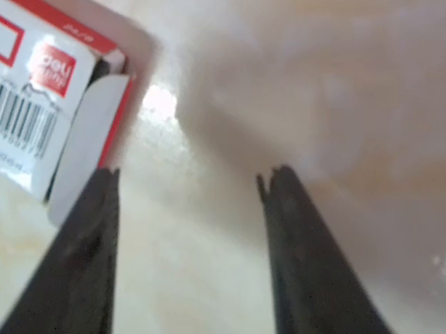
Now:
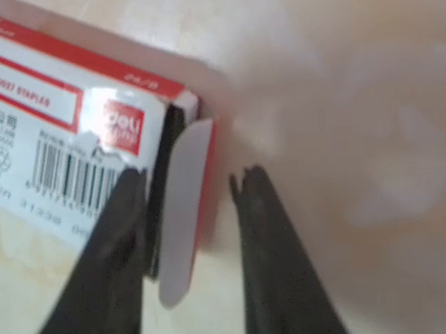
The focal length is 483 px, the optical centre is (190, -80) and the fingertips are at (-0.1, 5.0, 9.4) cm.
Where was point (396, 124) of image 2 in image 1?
[320, 91]
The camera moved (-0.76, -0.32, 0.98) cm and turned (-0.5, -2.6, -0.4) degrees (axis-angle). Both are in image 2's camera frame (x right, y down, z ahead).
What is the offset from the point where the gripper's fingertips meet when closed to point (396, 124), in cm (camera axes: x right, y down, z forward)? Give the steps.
Match in image 1: (320, 91)
Lens distortion: small
Corrected for the turn = (320, 91) rotated by (0.5, 2.6, 0.4) degrees = (342, 90)
Disparity in x = 342 - 396 = -54 px
Pixels from centre = 342 - 190 = 152 px
Depth = (focal length · move right - pixels from centre · move ahead) / disparity = (483 · (-0.76) - 152 · 0.98) / (-54) = (-367.08 - 148.96) / (-54) = -516.04 / (-54) = 9.6 cm
Right of the camera ≈ 4.1 cm
Down from the camera ≈ 3.8 cm
Offset = (right, down, depth) - fingertips = (4.1, 3.8, 9.6) - (-0.1, 5.0, 9.4) = (4.2, -1.2, 0.2) cm
Is that point where the fingertips would close? maybe
